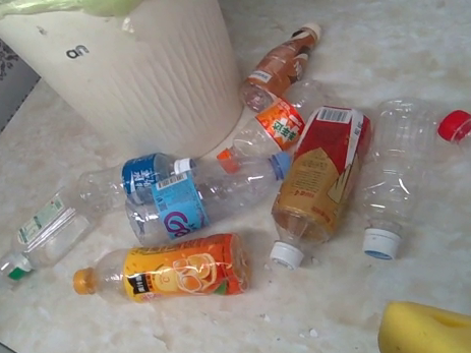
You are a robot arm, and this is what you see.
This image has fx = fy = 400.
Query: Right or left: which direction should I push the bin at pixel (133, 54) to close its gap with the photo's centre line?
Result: Right.
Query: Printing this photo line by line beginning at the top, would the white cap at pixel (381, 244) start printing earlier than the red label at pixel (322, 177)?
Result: No.
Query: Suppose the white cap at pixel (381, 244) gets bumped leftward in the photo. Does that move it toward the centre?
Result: Yes.
